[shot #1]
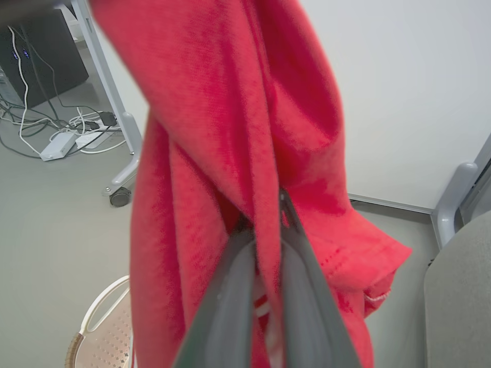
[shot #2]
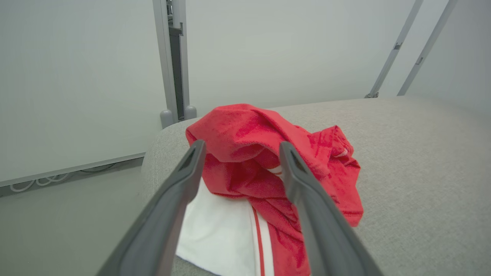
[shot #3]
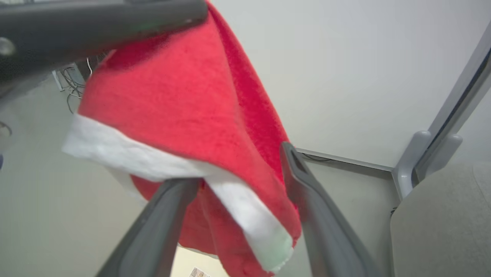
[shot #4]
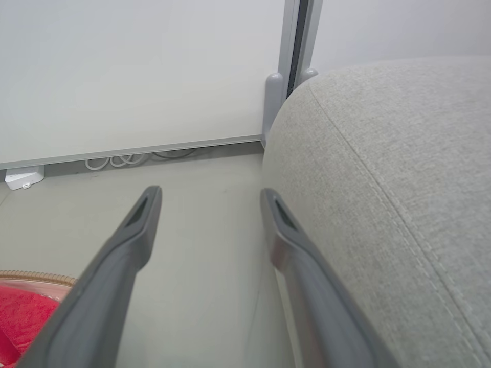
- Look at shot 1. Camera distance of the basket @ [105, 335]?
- about 43.7 centimetres
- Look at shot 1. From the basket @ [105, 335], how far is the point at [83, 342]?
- about 4.1 centimetres
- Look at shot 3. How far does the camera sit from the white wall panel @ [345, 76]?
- about 51.6 centimetres
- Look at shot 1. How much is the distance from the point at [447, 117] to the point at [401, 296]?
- about 40.6 centimetres
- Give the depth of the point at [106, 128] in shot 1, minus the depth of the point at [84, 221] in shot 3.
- 62.9 centimetres
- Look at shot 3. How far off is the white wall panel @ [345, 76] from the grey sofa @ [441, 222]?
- about 38.6 centimetres
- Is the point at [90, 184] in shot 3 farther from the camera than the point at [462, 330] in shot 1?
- yes
